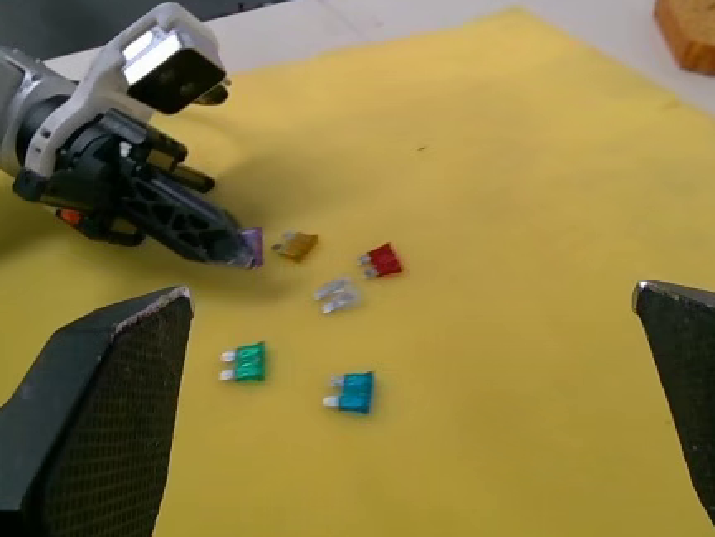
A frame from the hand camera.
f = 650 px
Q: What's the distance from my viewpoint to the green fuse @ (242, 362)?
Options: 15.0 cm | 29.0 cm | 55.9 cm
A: 29.0 cm
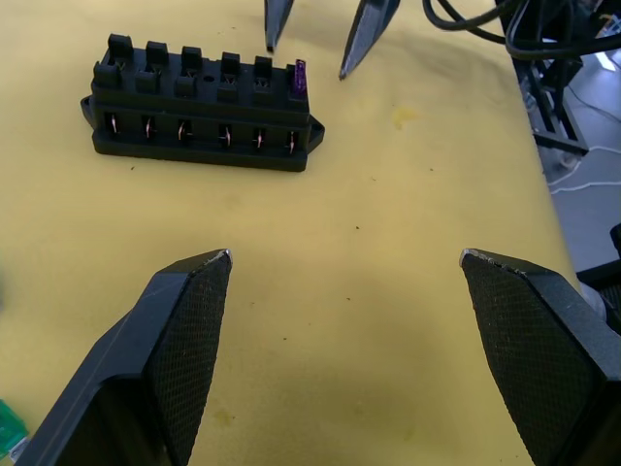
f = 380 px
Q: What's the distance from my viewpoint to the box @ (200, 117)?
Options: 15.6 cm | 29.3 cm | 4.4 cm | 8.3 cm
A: 15.6 cm
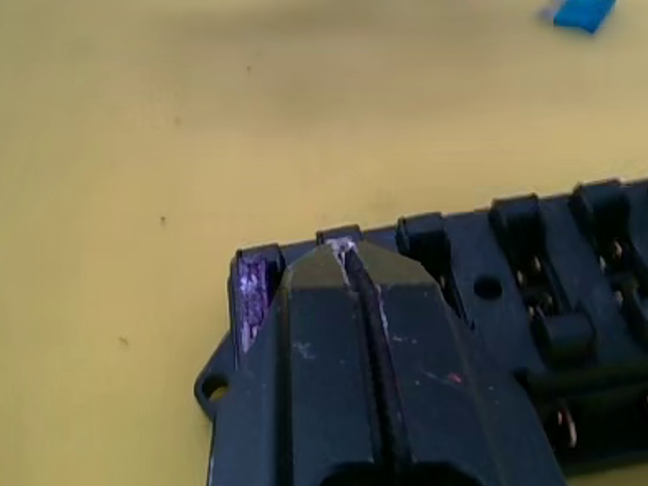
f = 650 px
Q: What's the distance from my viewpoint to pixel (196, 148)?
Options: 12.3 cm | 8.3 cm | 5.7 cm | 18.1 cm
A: 18.1 cm
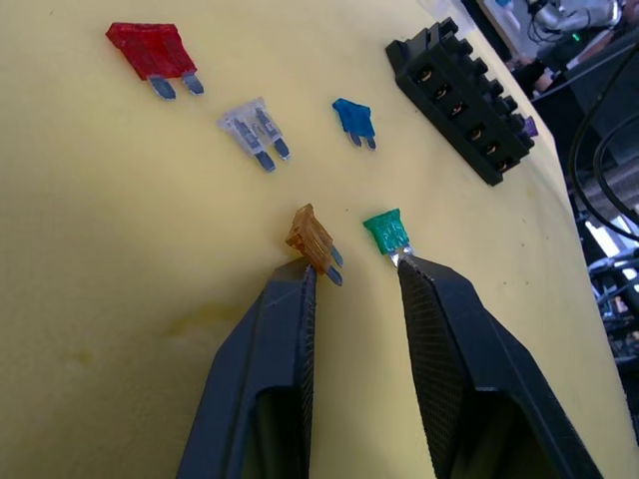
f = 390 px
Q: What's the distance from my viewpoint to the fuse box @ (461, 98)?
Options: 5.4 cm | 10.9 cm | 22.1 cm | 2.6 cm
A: 22.1 cm
